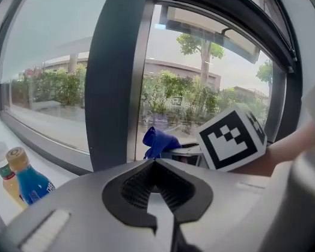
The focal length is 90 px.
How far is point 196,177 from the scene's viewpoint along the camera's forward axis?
0.066 metres

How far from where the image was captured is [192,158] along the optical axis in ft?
0.457

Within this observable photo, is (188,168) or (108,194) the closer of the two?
(108,194)

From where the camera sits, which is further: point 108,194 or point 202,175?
point 202,175

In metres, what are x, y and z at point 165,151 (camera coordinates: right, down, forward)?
(0.017, 0.053, 0.188)

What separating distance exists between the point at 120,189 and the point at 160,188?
0.205 ft

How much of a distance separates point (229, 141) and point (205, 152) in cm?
3.1

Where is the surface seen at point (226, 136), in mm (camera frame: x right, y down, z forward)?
(79, 13, 91)

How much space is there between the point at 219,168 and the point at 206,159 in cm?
2.0

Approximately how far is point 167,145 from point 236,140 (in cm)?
12.5

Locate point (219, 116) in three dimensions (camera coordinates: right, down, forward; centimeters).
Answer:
(7.5, -1.0, 9.7)

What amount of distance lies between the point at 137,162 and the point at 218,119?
10.6 centimetres

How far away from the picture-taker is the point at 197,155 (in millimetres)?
122

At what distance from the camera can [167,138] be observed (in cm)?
18.6

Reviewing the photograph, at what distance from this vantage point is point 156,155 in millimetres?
175

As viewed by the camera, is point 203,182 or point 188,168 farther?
point 188,168

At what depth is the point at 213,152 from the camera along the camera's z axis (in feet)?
0.324

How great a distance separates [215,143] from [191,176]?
5.4 centimetres

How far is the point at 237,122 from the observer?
8.5 centimetres

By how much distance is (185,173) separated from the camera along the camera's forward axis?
0.075 meters

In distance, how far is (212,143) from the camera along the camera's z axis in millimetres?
101
